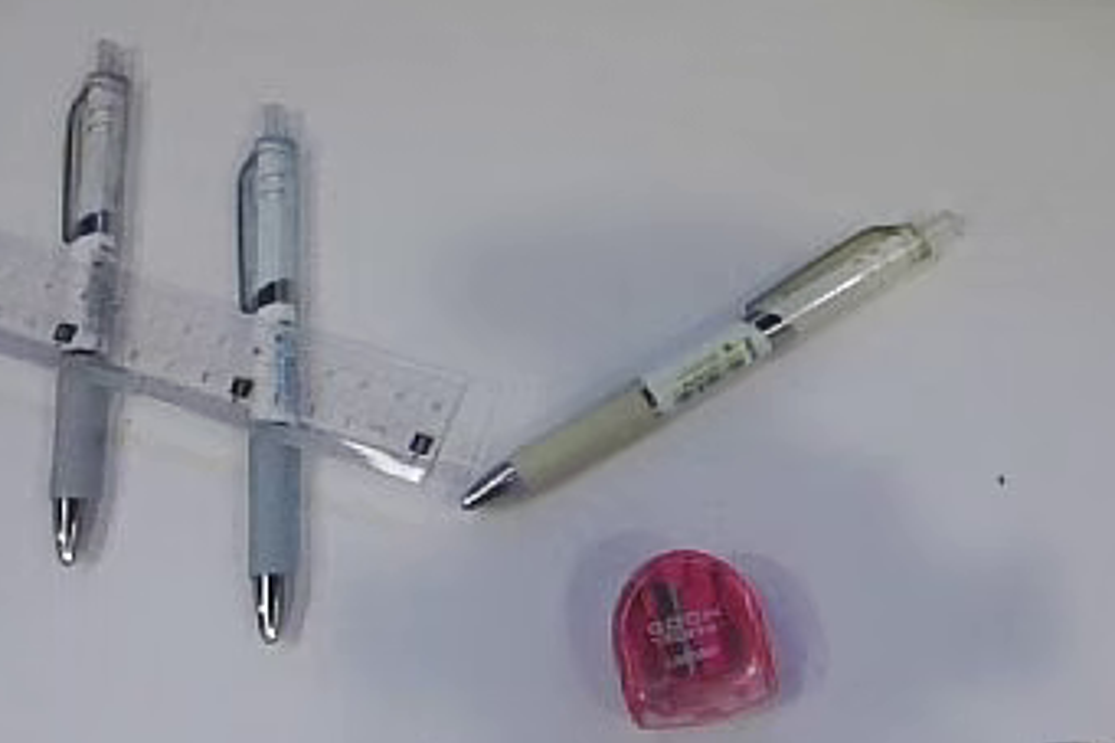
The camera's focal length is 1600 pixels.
### Before I do anything, I need to know how wide the pink sharpener near [691, 639] is. Answer in a sentence.
It measures about 3.9 cm.

### What distance is the pink sharpener near [691, 639] from the camera at? Tell me briefly.
37.8 cm.

